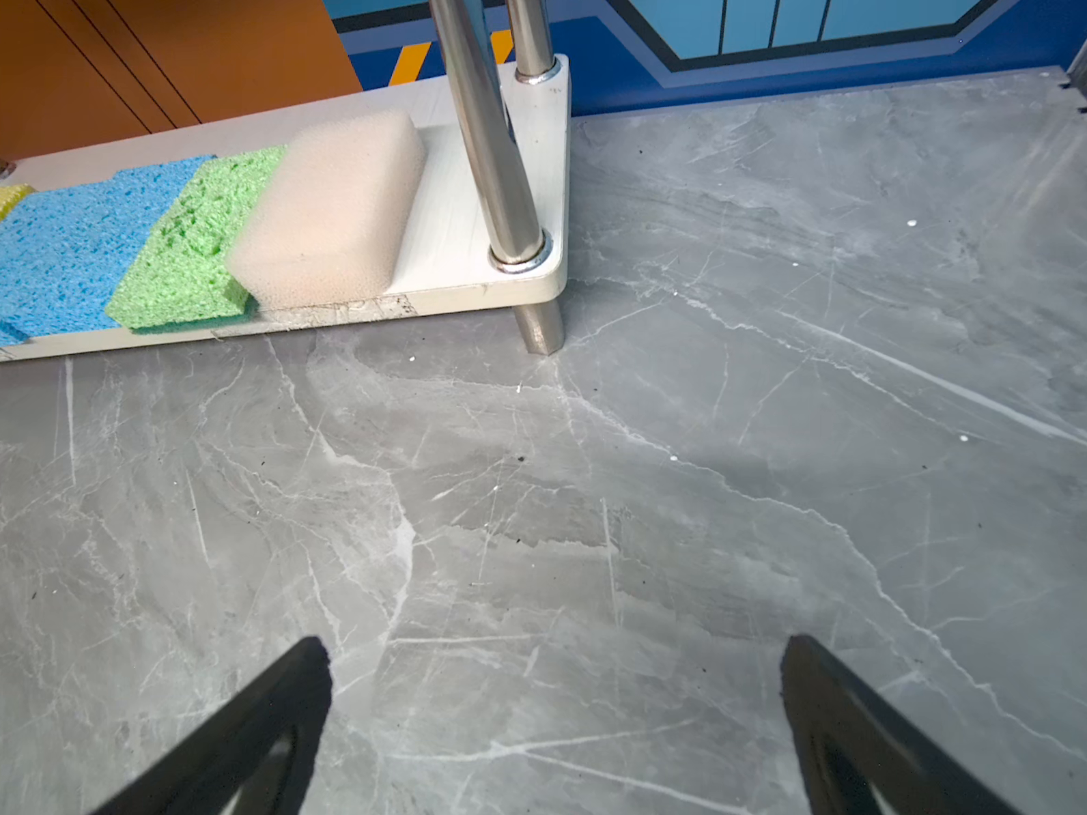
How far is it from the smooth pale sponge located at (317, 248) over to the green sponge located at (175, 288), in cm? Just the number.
8
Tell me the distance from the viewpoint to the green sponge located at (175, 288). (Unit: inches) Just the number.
9
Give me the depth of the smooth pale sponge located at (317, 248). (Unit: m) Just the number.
0.21
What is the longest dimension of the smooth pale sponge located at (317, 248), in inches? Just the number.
5
